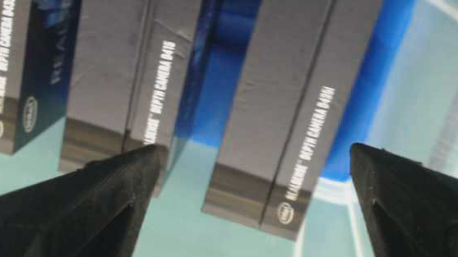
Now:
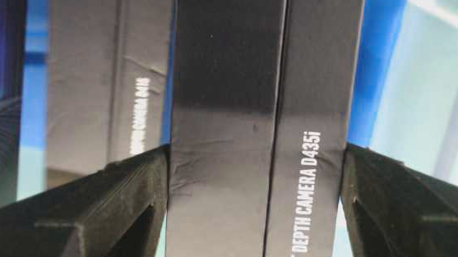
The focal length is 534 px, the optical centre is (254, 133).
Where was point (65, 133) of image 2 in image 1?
[90, 86]
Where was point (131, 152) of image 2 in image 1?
[151, 110]
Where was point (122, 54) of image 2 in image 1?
[152, 17]
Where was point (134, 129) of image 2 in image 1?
[156, 88]
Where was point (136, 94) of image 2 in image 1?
[162, 56]
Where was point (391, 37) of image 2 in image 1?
[401, 28]
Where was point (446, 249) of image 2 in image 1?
on the gripper
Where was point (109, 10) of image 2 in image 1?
out of view
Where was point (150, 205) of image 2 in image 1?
on the gripper
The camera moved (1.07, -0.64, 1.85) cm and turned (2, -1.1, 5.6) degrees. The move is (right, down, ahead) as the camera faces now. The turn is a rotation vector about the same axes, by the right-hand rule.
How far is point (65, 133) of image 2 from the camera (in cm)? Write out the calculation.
Same point in image 1: (90, 86)
Lens distortion: small
Corrected for the turn = (90, 86) rotated by (-2, 1.1, -5.6) degrees = (99, 121)
Parallax in x = 99 - 65 = 34 px
Pixels from centre = 99 - 254 = -155 px
Depth = (focal length · move right - pixels from centre · move ahead) / parallax = (534 · 1.07 - (-155) · 1.85) / 34 = (571.38 - (-286.75)) / 34 = 858.13 / 34 = 25.2 cm
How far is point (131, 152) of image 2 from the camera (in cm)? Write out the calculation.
Same point in image 1: (151, 110)
Lens distortion: small
Corrected for the turn = (151, 110) rotated by (-2, 1.1, -5.6) degrees = (161, 138)
Parallax in x = 161 - 131 = 30 px
Pixels from centre = 161 - 254 = -93 px
Depth = (focal length · move right - pixels from centre · move ahead) / parallax = (534 · 1.07 - (-93) · 1.85) / 30 = (571.38 - (-172.05)) / 30 = 743.43 / 30 = 24.8 cm
